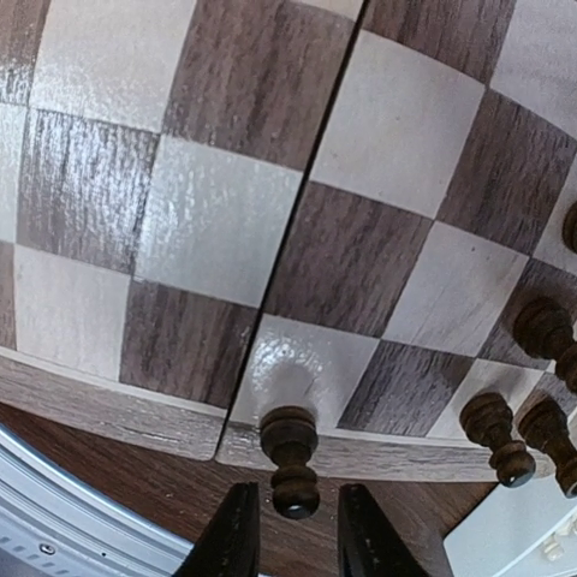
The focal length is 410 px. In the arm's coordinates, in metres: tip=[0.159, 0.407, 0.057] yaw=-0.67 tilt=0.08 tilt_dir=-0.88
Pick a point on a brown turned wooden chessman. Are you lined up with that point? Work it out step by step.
Brown turned wooden chessman: at (487, 415)
Where the gripper would land: (292, 449)
Gap right in the picture ≈ 0.056 m
Gap up in the picture ≈ 0.010 m
Picture right, in the arm's axes = (cos(yaw), sin(yaw)) = (cos(-0.67), sin(-0.67)) = (0.784, -0.621)
Picture up, in the arm's axes = (-sin(yaw), cos(yaw)) = (0.621, 0.784)
Move = gap right × picture right + gap up × picture up = 0.056 × (0.784, -0.621) + 0.010 × (0.621, 0.784) = (0.050, -0.027) m
Target = tip + move = (0.159, 0.407) + (0.050, -0.027) = (0.209, 0.380) m
Distance to move = √(0.050² + (-0.027)²) = 0.057 m
Lined up (within 0.02 m)? 0.057 ≥ 0.02, so no
